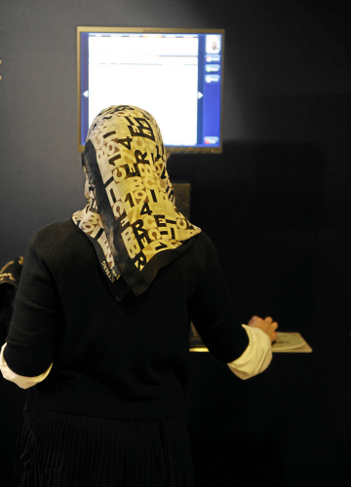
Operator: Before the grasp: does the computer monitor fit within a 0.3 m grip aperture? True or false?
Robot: False.
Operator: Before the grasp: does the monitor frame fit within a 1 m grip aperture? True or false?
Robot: True.
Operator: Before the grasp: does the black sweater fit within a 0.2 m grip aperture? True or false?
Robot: False.
